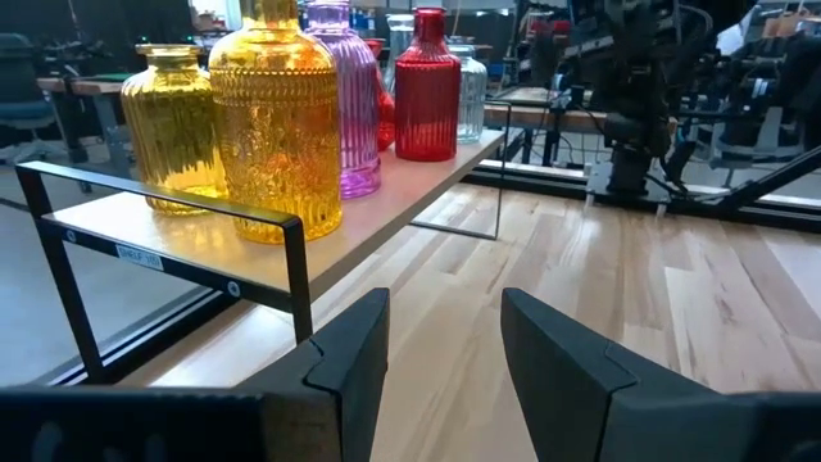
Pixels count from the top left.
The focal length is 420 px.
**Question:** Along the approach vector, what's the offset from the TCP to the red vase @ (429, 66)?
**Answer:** ~10.9 in

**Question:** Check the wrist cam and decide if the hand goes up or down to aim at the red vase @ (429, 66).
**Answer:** up

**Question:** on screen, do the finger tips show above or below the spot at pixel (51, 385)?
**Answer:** above

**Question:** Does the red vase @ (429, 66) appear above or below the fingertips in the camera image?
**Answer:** above

